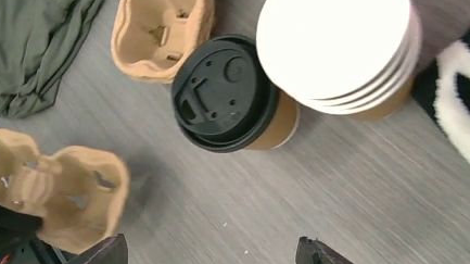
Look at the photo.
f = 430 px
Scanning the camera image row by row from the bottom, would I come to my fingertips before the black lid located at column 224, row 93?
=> yes
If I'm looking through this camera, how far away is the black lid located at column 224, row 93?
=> ~30.7 cm
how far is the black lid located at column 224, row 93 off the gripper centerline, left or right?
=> 0.5 cm right
